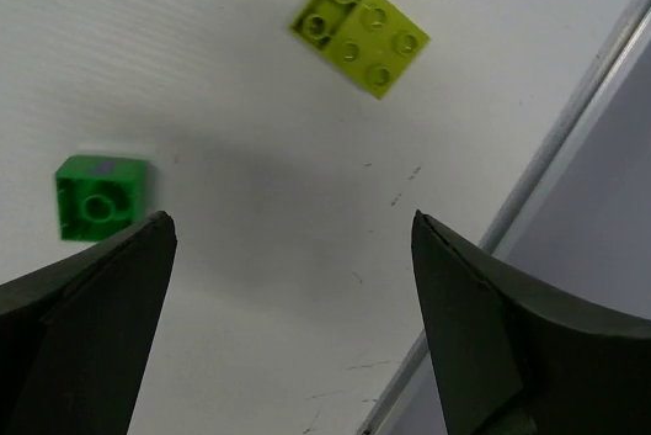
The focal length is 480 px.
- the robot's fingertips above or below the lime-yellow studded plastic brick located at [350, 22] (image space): below
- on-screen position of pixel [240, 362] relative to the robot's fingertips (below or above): below
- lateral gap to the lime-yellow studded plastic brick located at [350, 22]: 2.0 centimeters to the right
